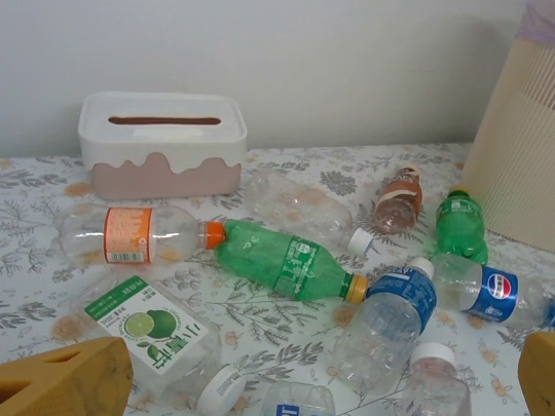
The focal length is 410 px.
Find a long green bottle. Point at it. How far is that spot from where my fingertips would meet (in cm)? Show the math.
Where the fingertips would meet: pixel (324, 355), depth ≈ 9.3 cm
Long green bottle: pixel (287, 263), depth ≈ 40.3 cm
Ahead = object depth - fingertip depth = 40.3 - 9.3 = 31.0 cm
Right of the fingertips ≈ -3.1 cm
Down from the fingertips ≈ 2.4 cm
Total distance = √(ahead² + right² + down²) = √(31.0² + (-3.1)² + 2.4²) = 31.2 cm
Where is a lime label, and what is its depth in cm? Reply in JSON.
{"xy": [157, 332], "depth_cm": 33.2}
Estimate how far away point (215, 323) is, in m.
0.396
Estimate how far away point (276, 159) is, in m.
0.638
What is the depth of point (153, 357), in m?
0.313
